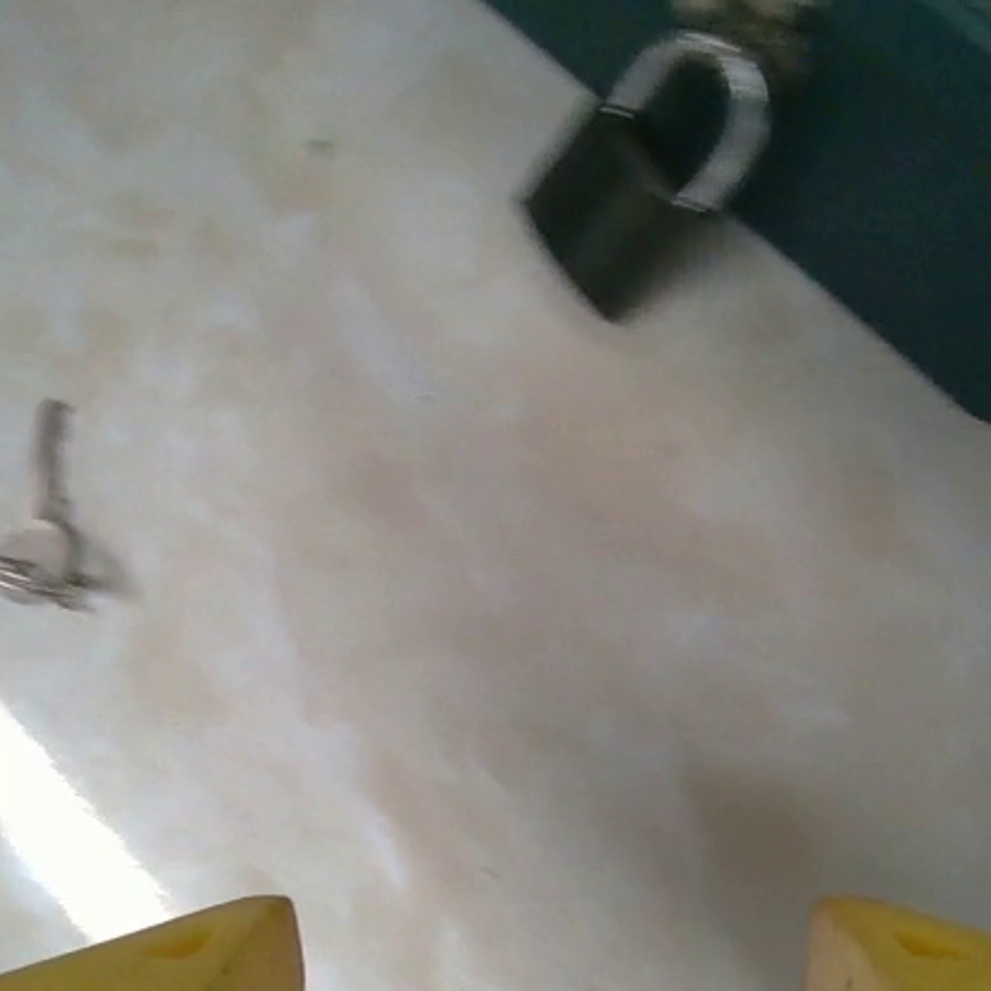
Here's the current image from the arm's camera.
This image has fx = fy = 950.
Quick one: the padlock at pixel <609, 215> wider than 0.5 in?
Answer:
yes
To reach the small silver key at pixel <32, 566>, does the padlock at pixel <609, 215> need to go left or right, judging by the image?
Answer:
left
Say whether the small silver key at pixel <32, 566> appears up or down from the padlock at pixel <609, 215> in the image.
Answer:
down
